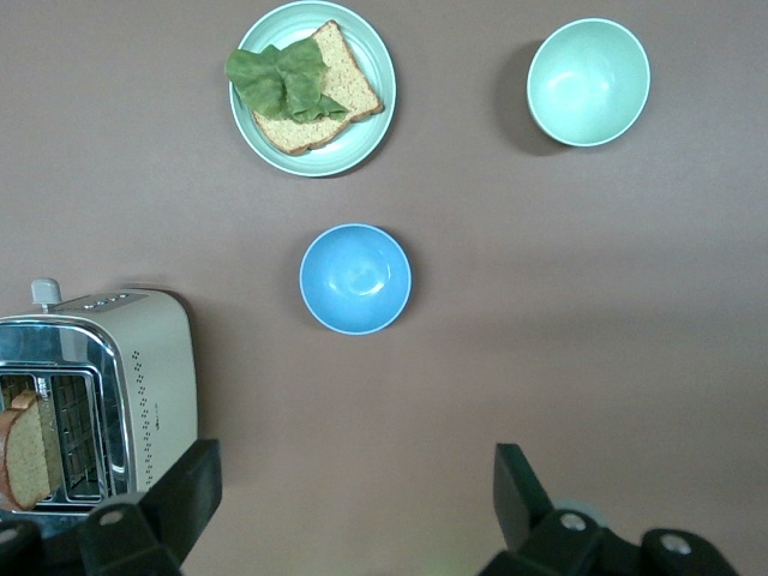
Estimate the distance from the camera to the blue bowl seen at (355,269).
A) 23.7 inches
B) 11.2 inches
A
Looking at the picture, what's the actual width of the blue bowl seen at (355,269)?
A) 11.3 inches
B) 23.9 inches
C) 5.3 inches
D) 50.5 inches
C
